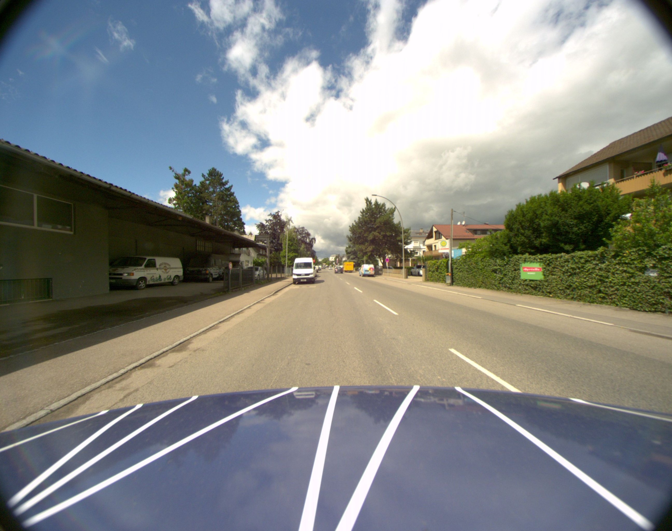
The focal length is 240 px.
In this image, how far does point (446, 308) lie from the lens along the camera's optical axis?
9053 millimetres

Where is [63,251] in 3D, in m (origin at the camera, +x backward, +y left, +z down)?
(-9.41, 10.91, -0.68)

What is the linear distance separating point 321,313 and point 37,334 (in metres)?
7.00

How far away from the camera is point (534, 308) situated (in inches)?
346

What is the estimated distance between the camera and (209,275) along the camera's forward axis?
63.0ft

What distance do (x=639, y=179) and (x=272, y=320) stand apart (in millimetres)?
24581

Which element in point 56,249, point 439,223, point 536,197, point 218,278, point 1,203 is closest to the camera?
point 1,203

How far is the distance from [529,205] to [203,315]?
47.5ft

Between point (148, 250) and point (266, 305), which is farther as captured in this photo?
point (148, 250)

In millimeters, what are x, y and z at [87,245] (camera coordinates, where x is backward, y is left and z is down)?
(-10391, 10998, -1016)

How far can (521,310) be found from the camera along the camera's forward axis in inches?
341

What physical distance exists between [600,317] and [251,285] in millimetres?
18338

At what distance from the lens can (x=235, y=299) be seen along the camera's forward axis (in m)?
11.9

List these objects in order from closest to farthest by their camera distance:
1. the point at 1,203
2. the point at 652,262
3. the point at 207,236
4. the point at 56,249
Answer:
the point at 652,262 → the point at 1,203 → the point at 56,249 → the point at 207,236

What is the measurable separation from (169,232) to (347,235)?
26.6 metres

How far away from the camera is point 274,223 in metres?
61.0

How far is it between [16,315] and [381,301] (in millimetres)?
11896

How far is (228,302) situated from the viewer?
11.1 m

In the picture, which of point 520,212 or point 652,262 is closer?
point 652,262

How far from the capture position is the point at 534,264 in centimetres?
1067

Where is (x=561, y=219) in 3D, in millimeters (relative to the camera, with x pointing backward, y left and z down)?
(-9427, -8956, -1950)

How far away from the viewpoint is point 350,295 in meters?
12.8

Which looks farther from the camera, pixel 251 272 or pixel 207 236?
pixel 207 236
